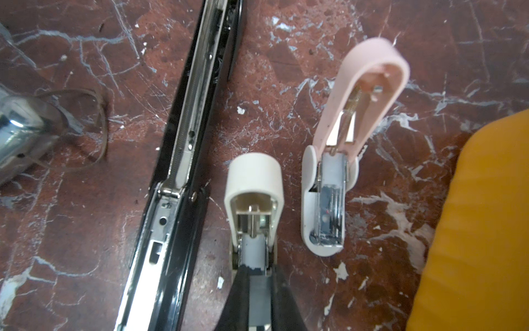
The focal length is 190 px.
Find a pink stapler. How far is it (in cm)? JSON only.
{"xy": [373, 74], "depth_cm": 7.3}
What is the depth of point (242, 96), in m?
0.14
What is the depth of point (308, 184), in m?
0.12
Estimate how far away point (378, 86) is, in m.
0.08
